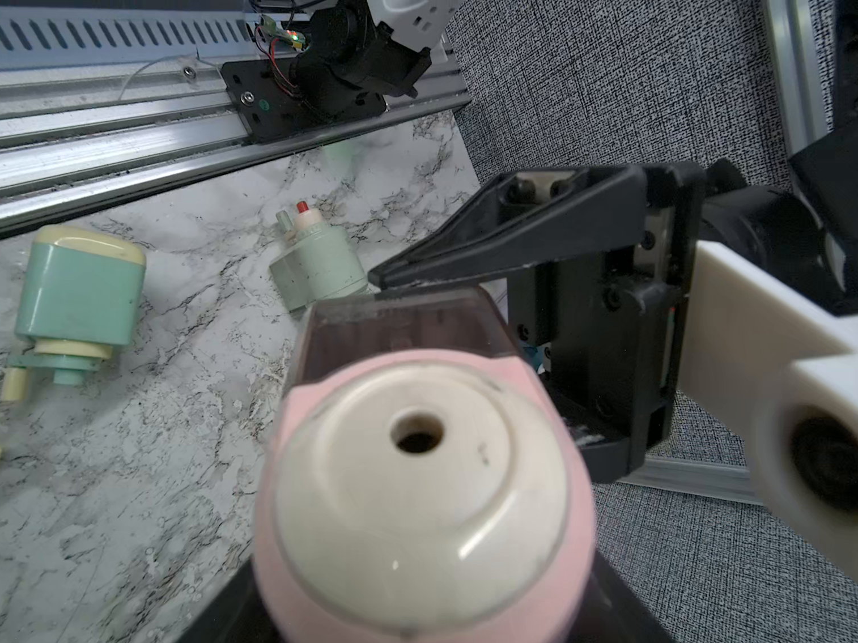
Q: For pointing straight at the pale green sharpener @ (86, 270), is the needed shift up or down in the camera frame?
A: up
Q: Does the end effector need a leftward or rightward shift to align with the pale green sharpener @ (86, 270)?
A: left
